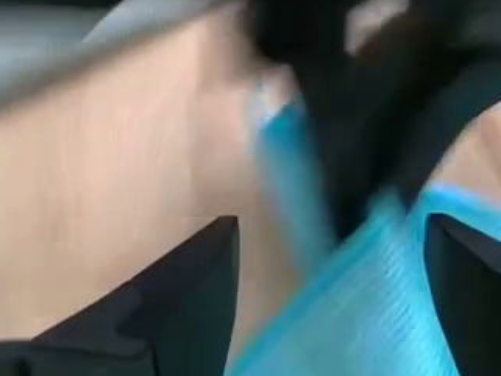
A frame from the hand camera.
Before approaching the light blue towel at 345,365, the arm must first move 1.0 centimeters to the right and 7.5 centimeters down.
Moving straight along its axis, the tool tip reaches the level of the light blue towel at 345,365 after 4.0 centimeters.
